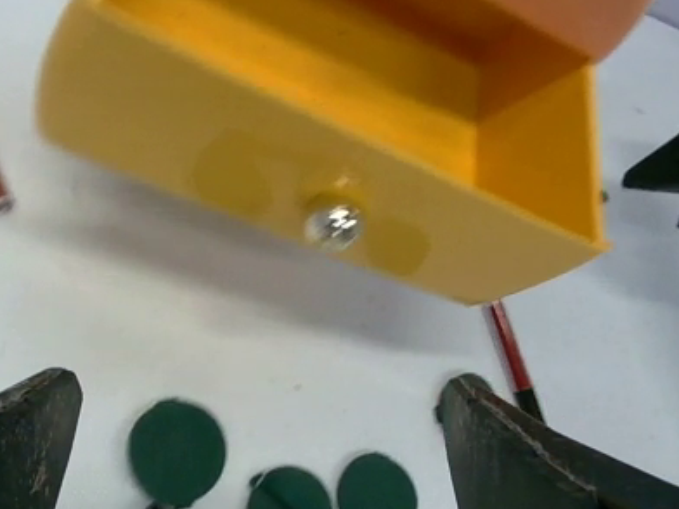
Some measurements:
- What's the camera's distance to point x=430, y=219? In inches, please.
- roughly 10.8 inches
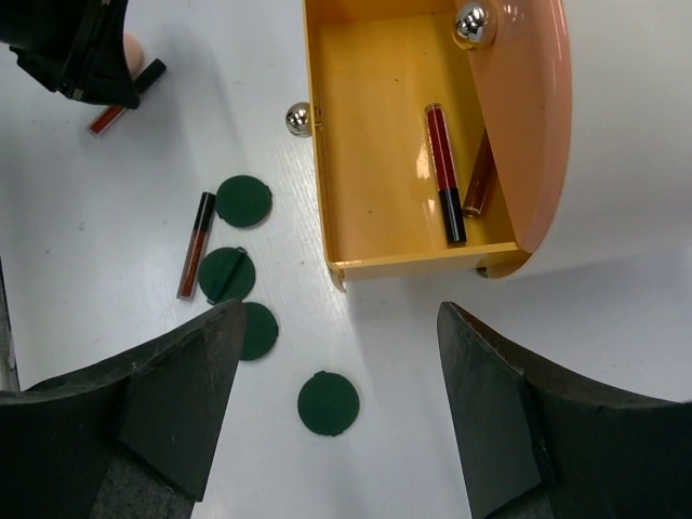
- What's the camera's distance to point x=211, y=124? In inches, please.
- roughly 17.0 inches
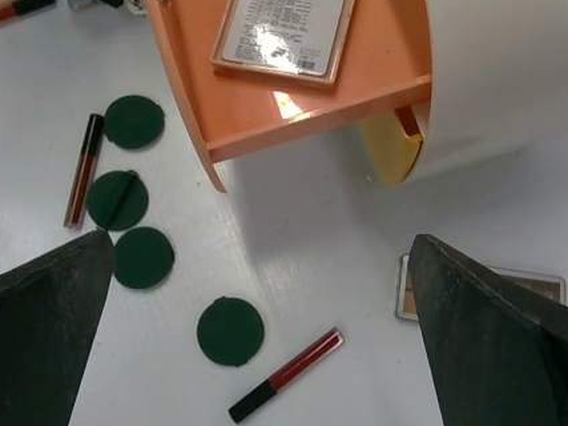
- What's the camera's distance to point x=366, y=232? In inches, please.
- roughly 17.3 inches
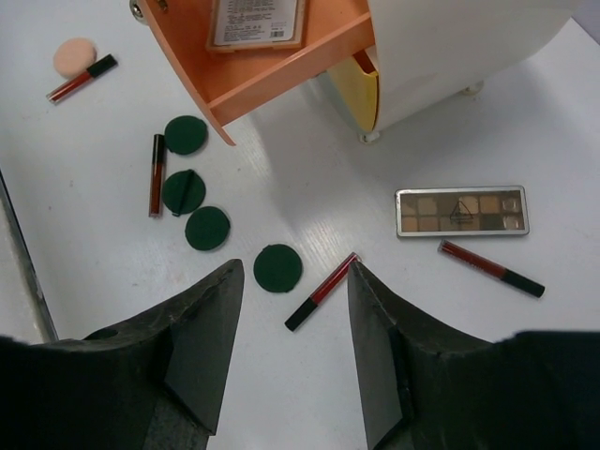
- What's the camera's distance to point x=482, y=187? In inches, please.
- roughly 15.2 inches
